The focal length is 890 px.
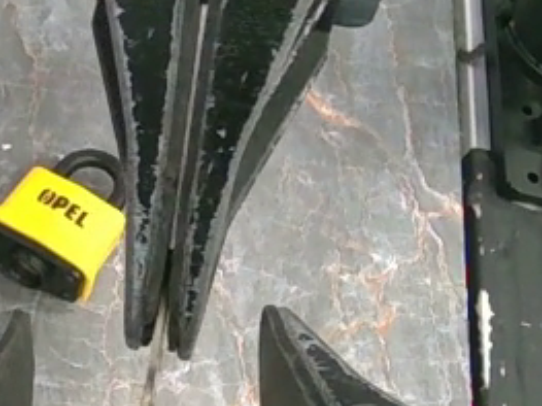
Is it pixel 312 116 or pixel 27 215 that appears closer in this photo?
pixel 27 215

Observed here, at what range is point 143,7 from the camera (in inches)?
5.43

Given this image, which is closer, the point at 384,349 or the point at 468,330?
the point at 384,349

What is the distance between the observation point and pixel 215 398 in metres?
0.357

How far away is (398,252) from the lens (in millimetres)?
420

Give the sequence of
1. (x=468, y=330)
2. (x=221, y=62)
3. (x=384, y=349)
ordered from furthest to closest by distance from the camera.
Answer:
(x=468, y=330) → (x=384, y=349) → (x=221, y=62)

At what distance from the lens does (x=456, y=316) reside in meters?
0.414

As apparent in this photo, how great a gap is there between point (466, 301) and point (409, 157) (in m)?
0.075

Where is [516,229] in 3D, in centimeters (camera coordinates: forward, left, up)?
(44.7, -11.6, -1.3)

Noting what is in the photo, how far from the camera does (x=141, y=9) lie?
0.453 feet

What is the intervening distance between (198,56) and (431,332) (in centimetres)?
28.6

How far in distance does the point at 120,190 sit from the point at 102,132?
3.7 cm

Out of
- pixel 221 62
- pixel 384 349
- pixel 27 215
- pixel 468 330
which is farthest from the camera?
pixel 468 330

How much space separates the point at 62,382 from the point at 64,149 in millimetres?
104

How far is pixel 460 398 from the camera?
0.397 meters

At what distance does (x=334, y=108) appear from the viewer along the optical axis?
1.461ft

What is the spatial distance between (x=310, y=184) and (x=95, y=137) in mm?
102

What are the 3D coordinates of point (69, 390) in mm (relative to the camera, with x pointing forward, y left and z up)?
(338, 79, -73)

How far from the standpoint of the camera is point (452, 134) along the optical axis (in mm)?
462

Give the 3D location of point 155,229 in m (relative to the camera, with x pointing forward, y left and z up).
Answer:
(0.151, 0.020, -0.005)

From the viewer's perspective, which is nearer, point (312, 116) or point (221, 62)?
point (221, 62)

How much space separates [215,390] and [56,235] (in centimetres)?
9.0

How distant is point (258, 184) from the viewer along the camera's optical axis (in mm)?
410
